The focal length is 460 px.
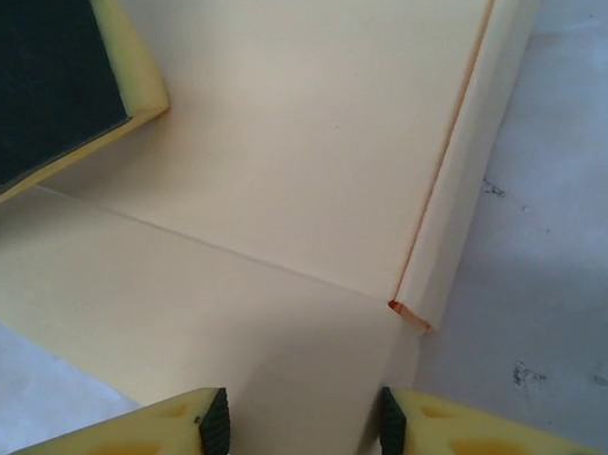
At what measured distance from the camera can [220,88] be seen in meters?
0.12

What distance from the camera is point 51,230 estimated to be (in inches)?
5.16

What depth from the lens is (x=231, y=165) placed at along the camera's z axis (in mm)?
115

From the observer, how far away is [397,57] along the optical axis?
107 millimetres

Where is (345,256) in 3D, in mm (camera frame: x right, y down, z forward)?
(9, 6, 98)

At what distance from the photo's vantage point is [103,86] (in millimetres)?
98

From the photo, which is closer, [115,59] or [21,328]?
[115,59]

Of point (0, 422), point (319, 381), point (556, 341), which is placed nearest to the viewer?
point (319, 381)

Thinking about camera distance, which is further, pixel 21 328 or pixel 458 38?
pixel 21 328

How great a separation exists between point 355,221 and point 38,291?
0.09 metres

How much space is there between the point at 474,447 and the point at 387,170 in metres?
0.06

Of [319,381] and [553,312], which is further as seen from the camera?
[553,312]

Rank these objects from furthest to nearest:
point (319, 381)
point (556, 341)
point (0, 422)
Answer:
point (0, 422) > point (556, 341) > point (319, 381)

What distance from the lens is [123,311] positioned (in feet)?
0.38

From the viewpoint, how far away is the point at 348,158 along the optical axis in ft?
0.34

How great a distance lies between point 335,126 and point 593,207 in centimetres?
7.2

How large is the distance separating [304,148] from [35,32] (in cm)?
6.0

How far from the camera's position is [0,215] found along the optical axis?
0.14m

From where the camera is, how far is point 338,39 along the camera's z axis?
0.11m

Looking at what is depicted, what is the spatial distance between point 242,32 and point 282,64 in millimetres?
18

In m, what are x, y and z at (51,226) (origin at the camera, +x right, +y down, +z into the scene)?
(-0.074, 0.000, 0.132)

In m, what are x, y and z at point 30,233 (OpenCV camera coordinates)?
(-0.081, 0.002, 0.134)
